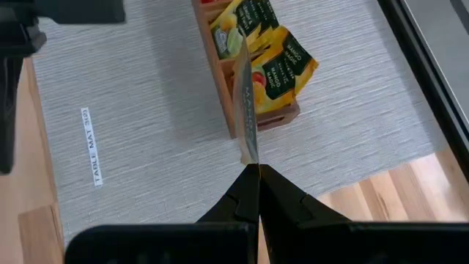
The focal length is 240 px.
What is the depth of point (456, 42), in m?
0.34
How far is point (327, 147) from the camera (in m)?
0.31
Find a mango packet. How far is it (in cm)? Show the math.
Pixel: (283, 67)
Opposite edges: (256, 59), (299, 91)
Size in the image = √((299 - 256)² + (91 - 59)²) = 54 px
Real size ≈ 6.0 cm
Distance = focal length × real size / size in the image = 240 × 6.0 / 54 = 26.7 cm
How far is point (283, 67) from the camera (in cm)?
25.3
